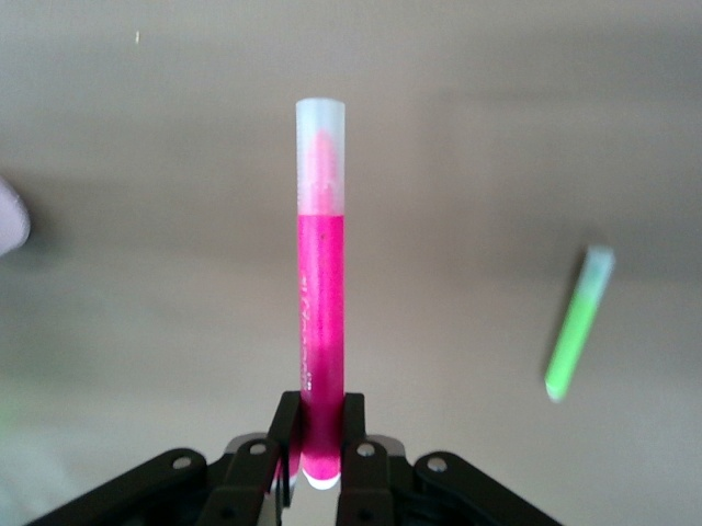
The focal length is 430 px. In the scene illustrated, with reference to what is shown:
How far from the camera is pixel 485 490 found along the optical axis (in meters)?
0.100

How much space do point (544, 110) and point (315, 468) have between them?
8.86 inches

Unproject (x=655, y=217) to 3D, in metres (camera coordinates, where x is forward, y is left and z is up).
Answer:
(0.264, -0.190, 0.030)

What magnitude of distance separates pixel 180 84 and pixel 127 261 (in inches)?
6.66

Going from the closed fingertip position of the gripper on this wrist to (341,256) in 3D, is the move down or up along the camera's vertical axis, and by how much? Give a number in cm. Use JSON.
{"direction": "up", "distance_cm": 6.2}

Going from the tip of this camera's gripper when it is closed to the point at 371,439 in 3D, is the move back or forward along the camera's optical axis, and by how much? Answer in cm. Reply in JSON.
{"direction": "back", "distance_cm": 4.2}

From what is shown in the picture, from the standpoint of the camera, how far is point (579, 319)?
0.307 metres

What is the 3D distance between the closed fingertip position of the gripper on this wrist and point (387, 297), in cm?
17.9

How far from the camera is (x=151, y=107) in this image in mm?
288

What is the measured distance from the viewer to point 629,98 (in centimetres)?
23.3

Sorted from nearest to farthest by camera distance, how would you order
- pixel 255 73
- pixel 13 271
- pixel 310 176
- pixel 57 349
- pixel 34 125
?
pixel 310 176
pixel 255 73
pixel 34 125
pixel 13 271
pixel 57 349

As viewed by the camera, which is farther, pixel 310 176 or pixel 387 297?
pixel 387 297

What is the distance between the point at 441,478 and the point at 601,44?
0.766 ft

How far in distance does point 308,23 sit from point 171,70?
0.097 metres

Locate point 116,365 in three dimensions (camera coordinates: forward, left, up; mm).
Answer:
(451, 254, -108)

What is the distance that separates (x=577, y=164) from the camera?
25.6 centimetres

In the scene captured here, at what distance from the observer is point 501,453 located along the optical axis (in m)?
0.411

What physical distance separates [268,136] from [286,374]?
0.228m

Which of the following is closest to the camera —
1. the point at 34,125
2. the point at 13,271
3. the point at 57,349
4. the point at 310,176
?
the point at 310,176

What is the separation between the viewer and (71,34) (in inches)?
10.68

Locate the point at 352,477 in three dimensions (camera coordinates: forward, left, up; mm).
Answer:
(106, 0, -53)

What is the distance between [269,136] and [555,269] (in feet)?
0.712

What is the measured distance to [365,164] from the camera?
28.1cm

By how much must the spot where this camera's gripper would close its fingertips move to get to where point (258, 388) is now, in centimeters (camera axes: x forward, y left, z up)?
(26.3, 8.5, -6.5)

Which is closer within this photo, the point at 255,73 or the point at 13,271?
the point at 255,73

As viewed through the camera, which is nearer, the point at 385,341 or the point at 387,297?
the point at 387,297

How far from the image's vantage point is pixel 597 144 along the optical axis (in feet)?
0.814
